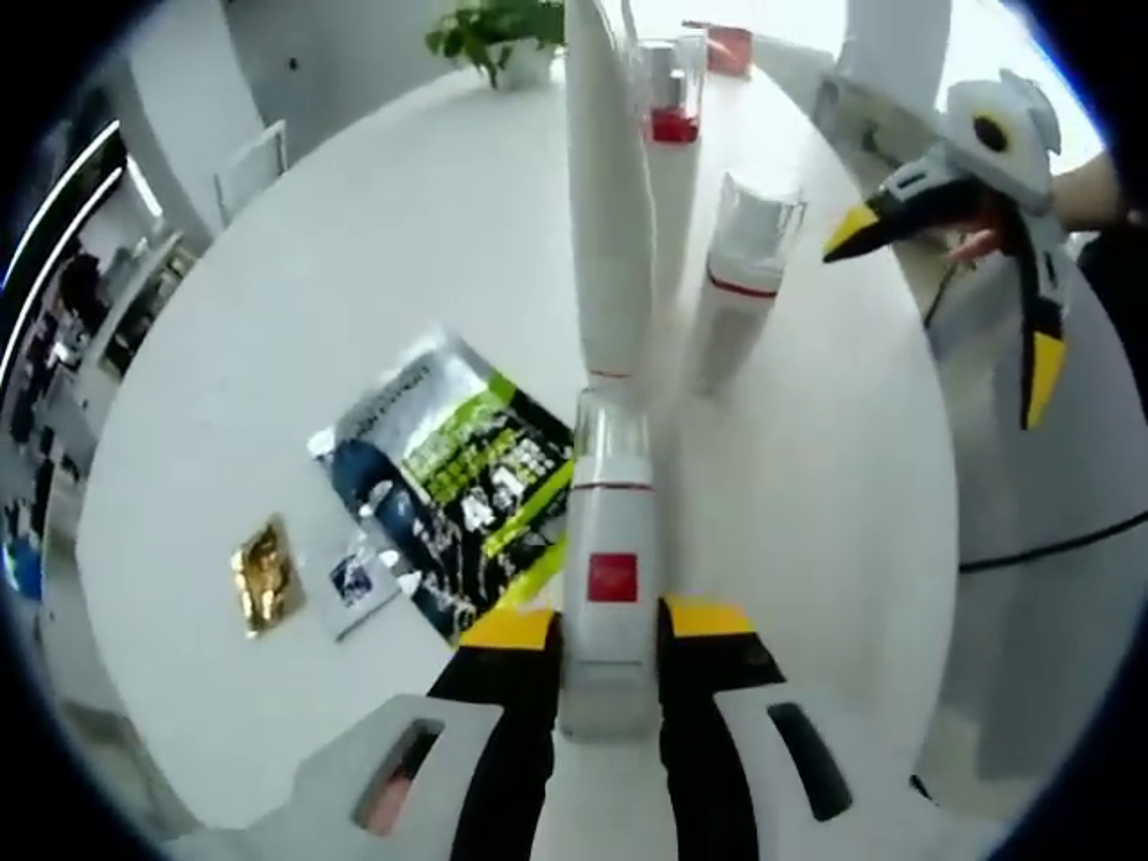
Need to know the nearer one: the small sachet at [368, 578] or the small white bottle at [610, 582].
the small white bottle

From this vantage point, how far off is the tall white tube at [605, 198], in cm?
about 8.8 cm

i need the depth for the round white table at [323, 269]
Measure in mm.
about 294 mm

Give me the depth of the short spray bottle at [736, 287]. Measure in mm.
about 124 mm

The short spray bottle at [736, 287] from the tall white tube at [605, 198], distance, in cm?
about 6.2 cm

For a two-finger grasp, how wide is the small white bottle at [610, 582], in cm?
about 2.8 cm

